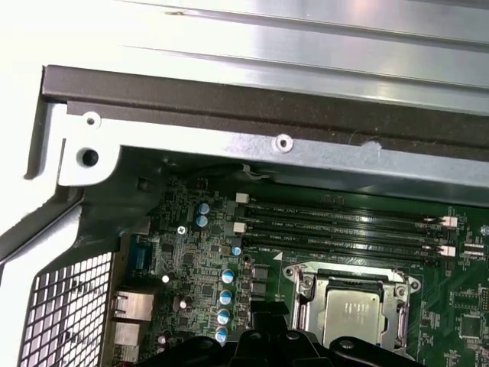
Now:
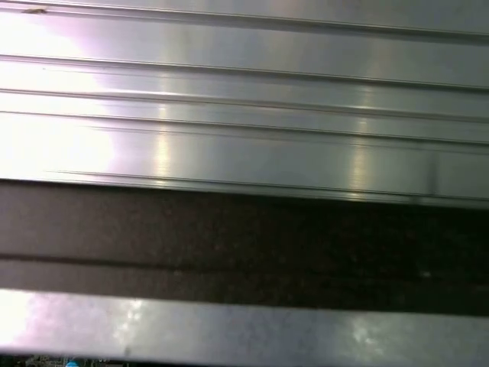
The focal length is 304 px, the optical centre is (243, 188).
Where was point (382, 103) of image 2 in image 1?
[460, 104]
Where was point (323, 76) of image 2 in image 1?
[413, 80]
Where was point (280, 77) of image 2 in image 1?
[378, 79]
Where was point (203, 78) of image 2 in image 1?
[315, 76]
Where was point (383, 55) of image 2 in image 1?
[463, 64]
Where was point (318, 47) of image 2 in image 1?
[410, 55]
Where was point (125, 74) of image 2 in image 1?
[251, 69]
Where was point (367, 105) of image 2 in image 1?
[448, 105]
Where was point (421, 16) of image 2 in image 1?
out of view
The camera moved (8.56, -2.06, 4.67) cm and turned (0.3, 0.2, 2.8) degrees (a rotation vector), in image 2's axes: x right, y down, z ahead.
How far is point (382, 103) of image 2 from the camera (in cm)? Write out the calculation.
Same point in image 1: (460, 104)
Lens distortion: small
Without the rotation = (460, 104) rotated by (-0.3, -0.2, -2.8) degrees = (454, 95)
Shift in x = 454 - 382 = 72 px
Pixels from centre = 454 - 243 = 211 px
Depth = (focal length * move right - pixels from centre * move ahead) / shift = (304 * 8.56 - 211 * 4.67) / 72 = (2602.24 - 985.37) / 72 = 1616.87 / 72 = 22.5 cm
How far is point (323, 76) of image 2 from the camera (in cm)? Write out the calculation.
Same point in image 1: (413, 80)
Lens distortion: small
Without the rotation = (413, 80) rotated by (-0.3, -0.2, -2.8) degrees = (406, 74)
Shift in x = 406 - 323 = 83 px
Pixels from centre = 406 - 243 = 163 px
Depth = (focal length * move right - pixels from centre * move ahead) / shift = (304 * 8.56 - 163 * 4.67) / 83 = (2602.24 - 761.21) / 83 = 1841.03 / 83 = 22.2 cm
